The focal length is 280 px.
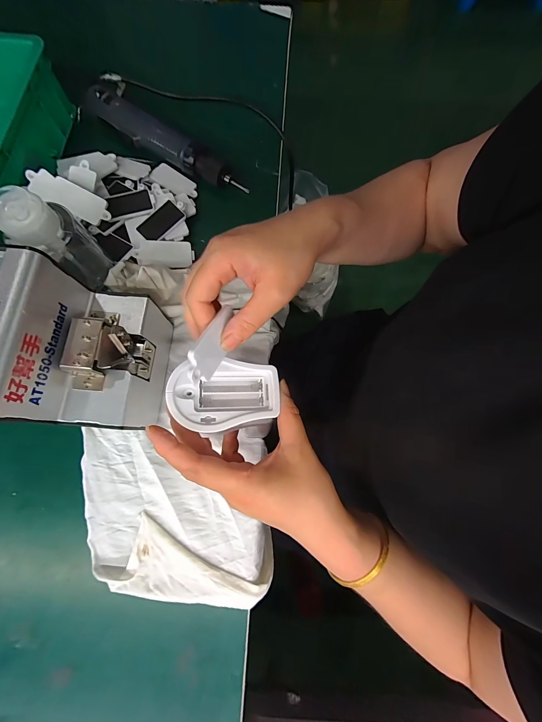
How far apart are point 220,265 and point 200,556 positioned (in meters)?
0.282

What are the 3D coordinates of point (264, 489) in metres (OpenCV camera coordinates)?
(-0.004, 0.091, 0.200)

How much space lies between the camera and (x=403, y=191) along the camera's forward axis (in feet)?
0.899

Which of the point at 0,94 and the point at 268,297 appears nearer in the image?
the point at 268,297

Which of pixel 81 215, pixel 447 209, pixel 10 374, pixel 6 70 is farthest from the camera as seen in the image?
pixel 6 70

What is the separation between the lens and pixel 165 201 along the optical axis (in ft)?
1.165

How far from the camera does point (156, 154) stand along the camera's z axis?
1.270ft

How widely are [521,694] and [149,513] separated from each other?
311 mm

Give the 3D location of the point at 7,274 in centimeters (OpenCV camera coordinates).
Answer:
(-19.0, -6.2, 20.4)

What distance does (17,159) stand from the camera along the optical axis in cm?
36.7

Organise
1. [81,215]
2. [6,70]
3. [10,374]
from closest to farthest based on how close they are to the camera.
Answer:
[10,374] → [81,215] → [6,70]

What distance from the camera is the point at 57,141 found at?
1.285 ft

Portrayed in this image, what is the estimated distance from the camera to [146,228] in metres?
0.352

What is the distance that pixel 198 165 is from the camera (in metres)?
0.373

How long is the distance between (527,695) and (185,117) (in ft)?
2.288

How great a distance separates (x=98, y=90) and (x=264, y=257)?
40.8cm

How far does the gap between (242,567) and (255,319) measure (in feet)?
0.828

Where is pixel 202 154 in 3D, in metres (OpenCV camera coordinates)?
(-0.091, -0.273, 0.373)

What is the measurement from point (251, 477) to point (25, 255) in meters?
0.232

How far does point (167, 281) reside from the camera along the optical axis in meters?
0.310

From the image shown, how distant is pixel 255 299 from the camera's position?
0.212 m

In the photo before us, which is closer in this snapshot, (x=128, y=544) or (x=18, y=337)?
(x=18, y=337)
